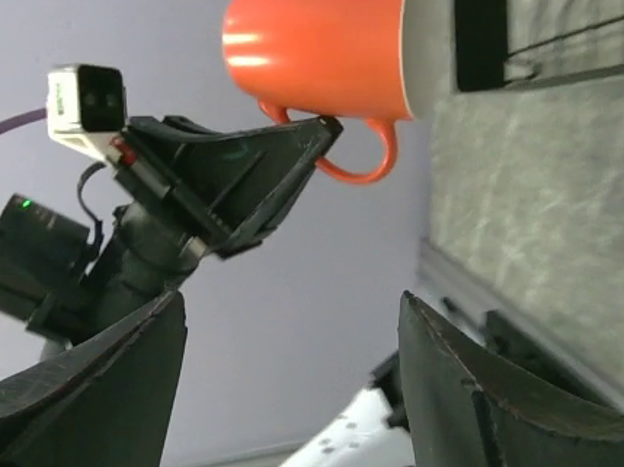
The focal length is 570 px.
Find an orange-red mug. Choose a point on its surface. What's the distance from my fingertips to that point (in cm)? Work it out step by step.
Where the fingertips would meet: at (288, 306), depth: about 14.9 cm
Orange-red mug: at (329, 38), depth: about 27.9 cm
Forward = object depth - fingertip depth = 27.9 - 14.9 = 13.0 cm
Right of the fingertips: about 1.5 cm
Down from the fingertips: about -11.5 cm
Distance = sqrt(forward^2 + right^2 + down^2) = sqrt(13.0^2 + 1.5^2 + (-11.5)^2) = 17.4 cm
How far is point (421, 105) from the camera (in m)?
0.293
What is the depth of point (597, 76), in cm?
41.7
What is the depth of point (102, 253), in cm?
37.3
